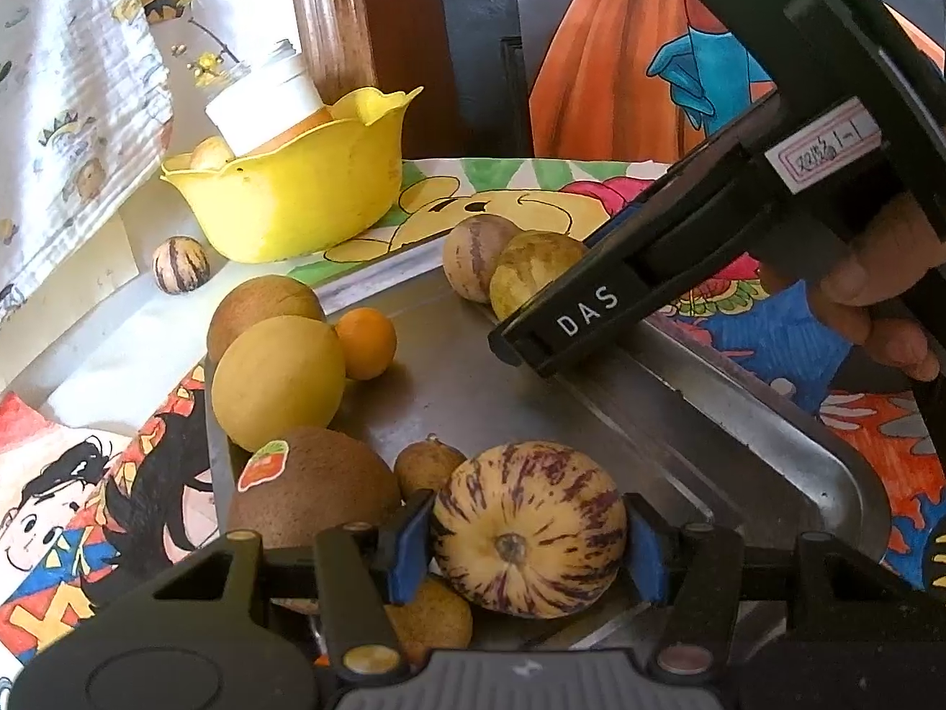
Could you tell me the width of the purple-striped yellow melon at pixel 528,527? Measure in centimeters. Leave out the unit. 4.8
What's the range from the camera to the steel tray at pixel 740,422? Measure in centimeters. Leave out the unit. 19.3
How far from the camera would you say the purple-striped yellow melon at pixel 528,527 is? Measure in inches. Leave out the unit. 4.8
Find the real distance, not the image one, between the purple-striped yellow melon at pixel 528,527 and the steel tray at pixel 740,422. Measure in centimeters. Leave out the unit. 11.0
